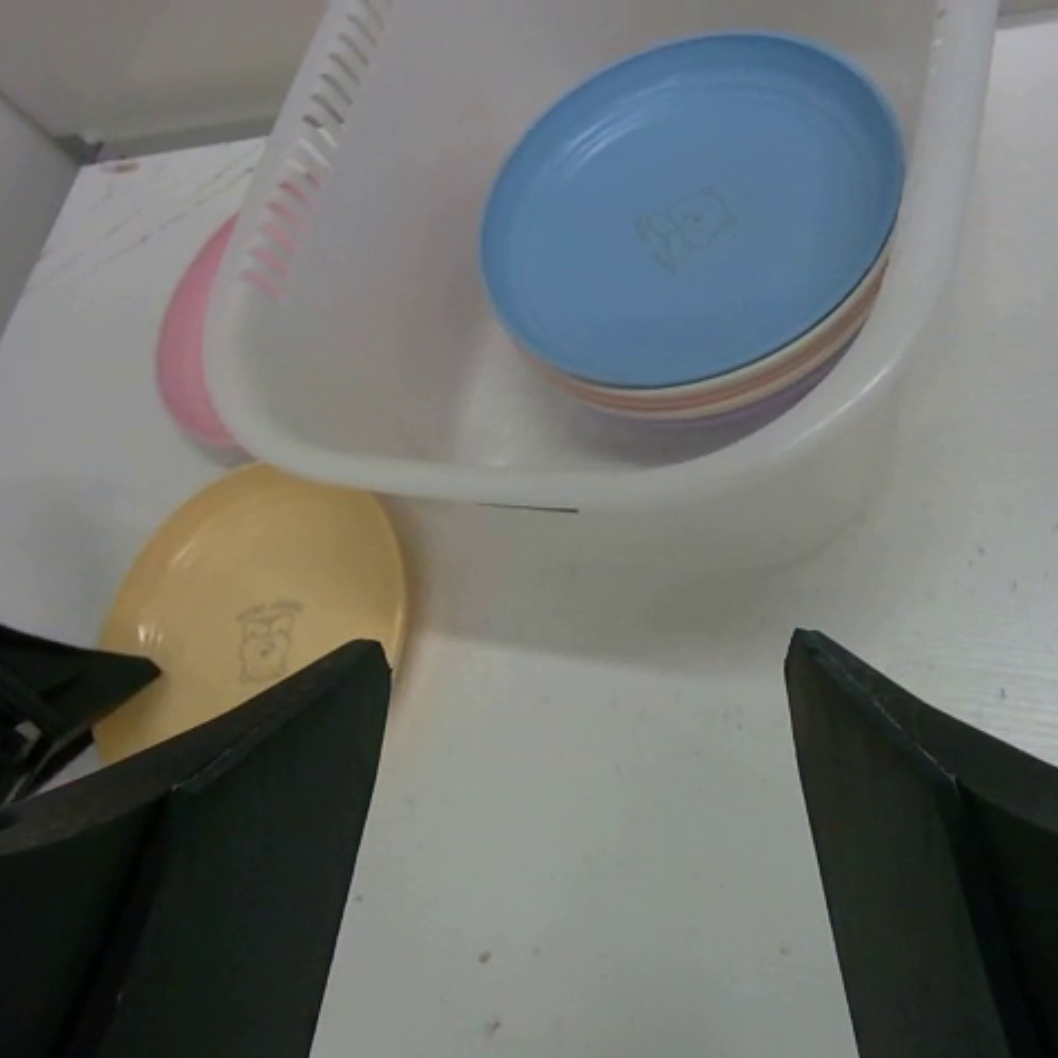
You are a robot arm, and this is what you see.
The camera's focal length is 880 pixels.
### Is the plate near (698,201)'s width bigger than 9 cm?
Yes

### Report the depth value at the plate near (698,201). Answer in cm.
41.2 cm

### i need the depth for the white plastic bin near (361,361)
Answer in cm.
41.5 cm

